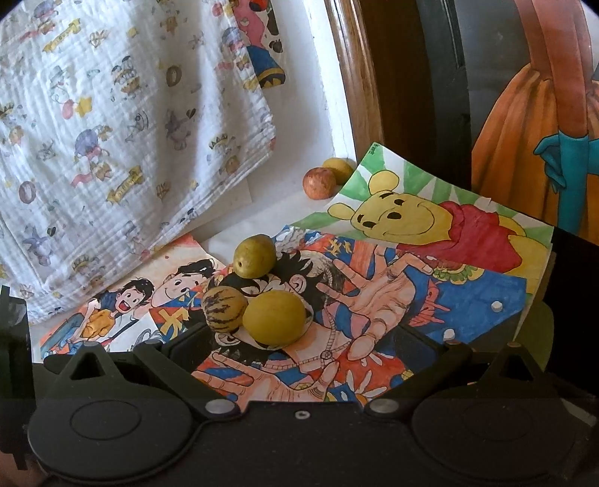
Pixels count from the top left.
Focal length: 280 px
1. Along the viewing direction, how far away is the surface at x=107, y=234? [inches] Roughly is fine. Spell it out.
fourteen inches
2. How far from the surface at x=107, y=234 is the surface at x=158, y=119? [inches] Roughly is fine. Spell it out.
eight inches
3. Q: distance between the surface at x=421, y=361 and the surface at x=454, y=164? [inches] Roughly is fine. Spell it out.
twenty-six inches
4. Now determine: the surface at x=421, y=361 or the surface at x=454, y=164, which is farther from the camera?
the surface at x=454, y=164
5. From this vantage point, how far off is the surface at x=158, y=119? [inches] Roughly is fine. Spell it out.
fourteen inches
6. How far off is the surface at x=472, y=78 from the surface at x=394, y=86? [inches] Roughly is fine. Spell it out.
eight inches
